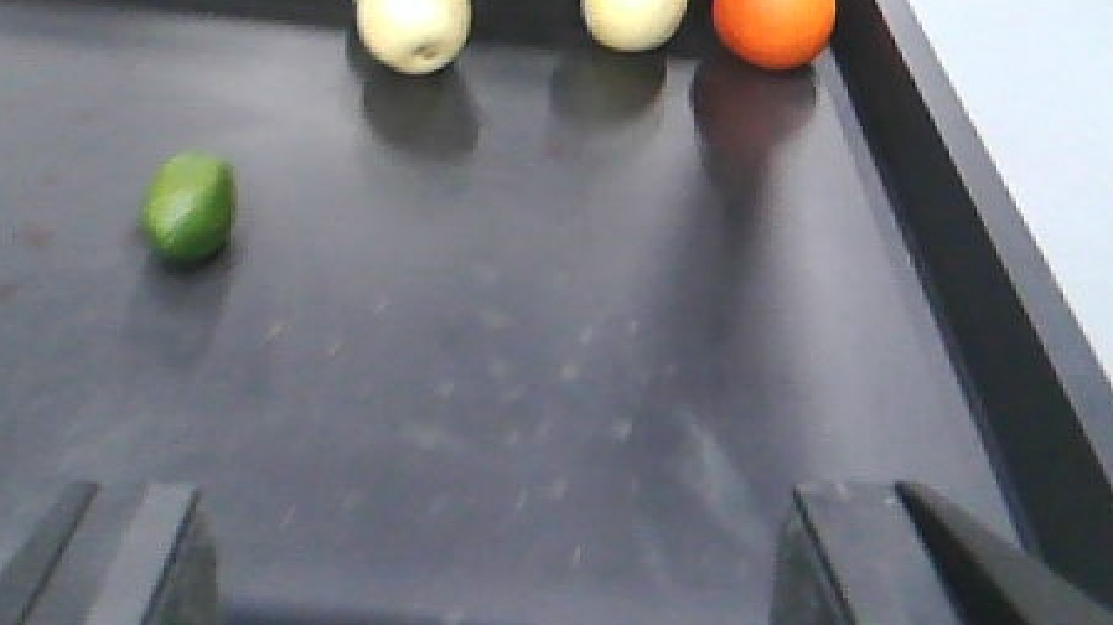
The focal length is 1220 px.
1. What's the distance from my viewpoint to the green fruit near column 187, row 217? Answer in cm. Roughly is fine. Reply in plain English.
I'd say 67 cm.
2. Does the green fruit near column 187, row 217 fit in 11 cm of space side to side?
Yes
